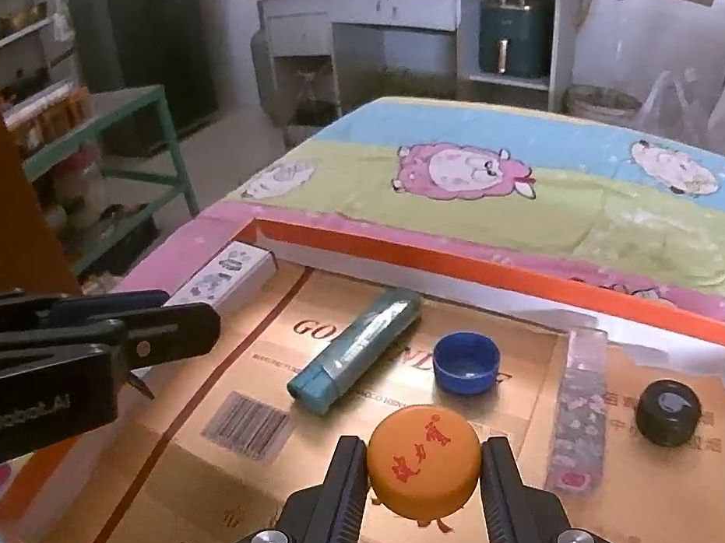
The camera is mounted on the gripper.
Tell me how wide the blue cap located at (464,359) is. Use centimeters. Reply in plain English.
For the blue cap located at (464,359), the width is 3.0 centimeters.

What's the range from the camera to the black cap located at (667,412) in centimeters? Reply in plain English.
The range from the camera to the black cap located at (667,412) is 18.5 centimeters.

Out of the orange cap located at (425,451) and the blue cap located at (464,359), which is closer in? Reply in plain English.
Between the orange cap located at (425,451) and the blue cap located at (464,359), the lens is nearest to the orange cap.

